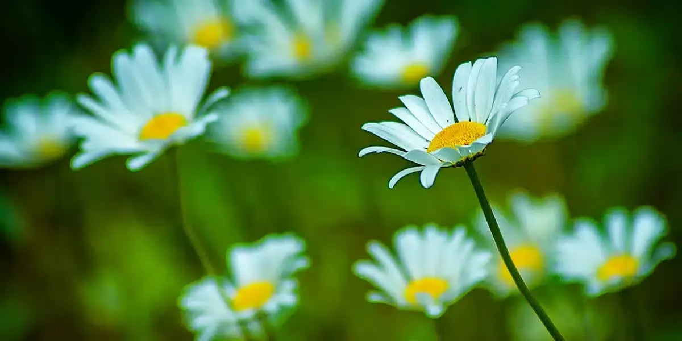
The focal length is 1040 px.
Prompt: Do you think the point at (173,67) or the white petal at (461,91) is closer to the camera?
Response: Of the point at (173,67) and the white petal at (461,91), the shallower in depth is the white petal at (461,91).

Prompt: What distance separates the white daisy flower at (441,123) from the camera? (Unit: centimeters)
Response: In this image, the depth of the white daisy flower at (441,123) is roughly 27.3 centimeters.

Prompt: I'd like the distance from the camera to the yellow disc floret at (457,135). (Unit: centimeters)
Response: The depth of the yellow disc floret at (457,135) is 26.2 centimeters.

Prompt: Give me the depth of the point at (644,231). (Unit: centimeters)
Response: The point at (644,231) lies at roughly 31.9 centimeters from the camera.

